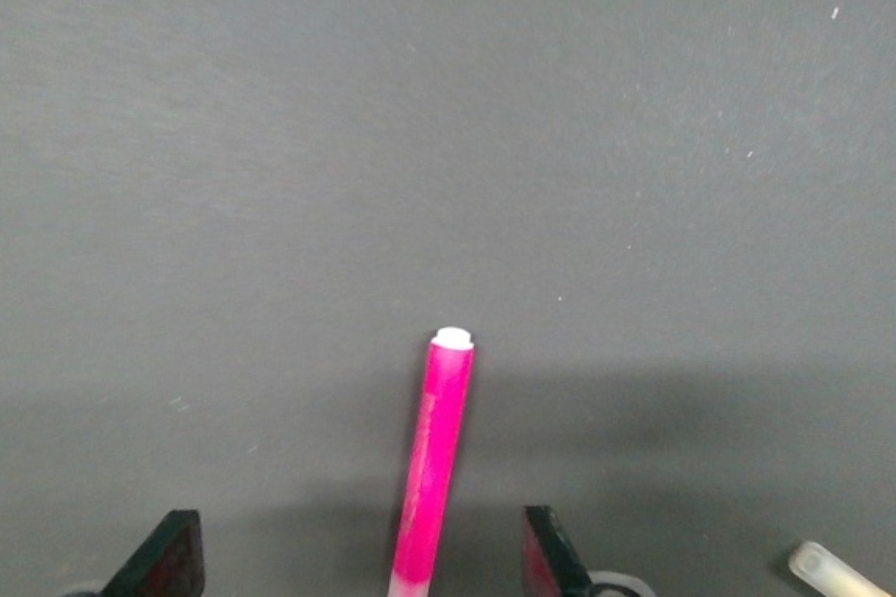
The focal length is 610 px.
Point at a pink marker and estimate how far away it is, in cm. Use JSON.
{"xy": [451, 352], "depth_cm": 22.1}
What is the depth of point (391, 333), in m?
0.231
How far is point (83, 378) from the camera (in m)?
0.230
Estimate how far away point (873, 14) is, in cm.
22.3
